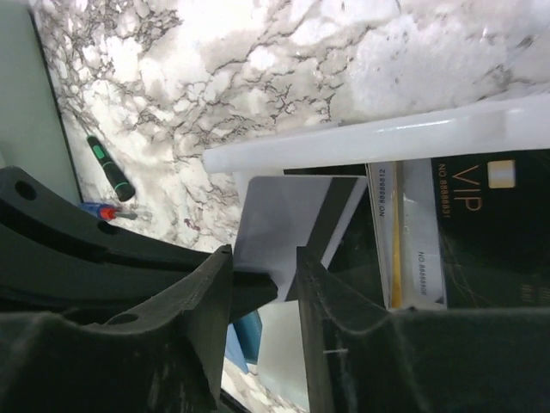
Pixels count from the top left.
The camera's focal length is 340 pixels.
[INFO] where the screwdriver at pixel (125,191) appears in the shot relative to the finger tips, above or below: Above.
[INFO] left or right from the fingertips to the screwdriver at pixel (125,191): Left.
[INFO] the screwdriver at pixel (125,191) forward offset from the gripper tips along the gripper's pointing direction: 0.17 metres.
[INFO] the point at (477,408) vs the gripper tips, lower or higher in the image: Lower.
